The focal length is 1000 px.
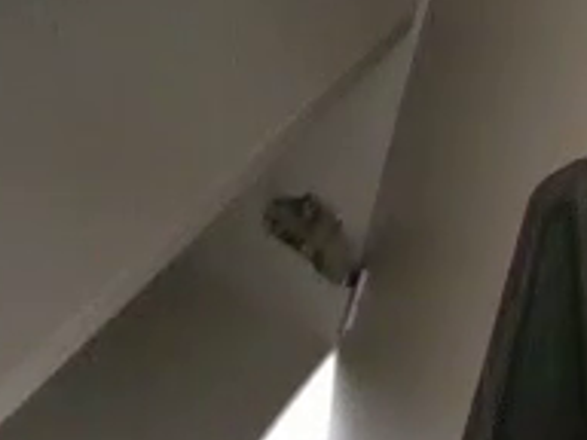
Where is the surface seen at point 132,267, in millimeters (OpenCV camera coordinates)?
(-51, 16, 358)

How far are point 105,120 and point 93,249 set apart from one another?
0.063m

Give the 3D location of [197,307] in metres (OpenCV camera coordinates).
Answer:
(-0.059, 0.058, 0.691)

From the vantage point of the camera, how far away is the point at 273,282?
68.2 centimetres

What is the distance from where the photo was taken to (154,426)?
629 mm

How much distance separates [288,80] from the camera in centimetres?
44.6

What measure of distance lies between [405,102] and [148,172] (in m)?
0.186

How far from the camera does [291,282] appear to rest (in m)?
0.673

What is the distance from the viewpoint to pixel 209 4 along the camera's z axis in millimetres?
469

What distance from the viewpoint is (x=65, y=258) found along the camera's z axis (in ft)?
1.166

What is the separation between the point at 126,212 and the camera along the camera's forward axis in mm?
375

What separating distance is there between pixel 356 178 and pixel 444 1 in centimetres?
15.0

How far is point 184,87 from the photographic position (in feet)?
1.401

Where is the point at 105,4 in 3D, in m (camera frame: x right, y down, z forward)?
(-0.075, -0.091, 0.453)

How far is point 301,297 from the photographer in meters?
0.678
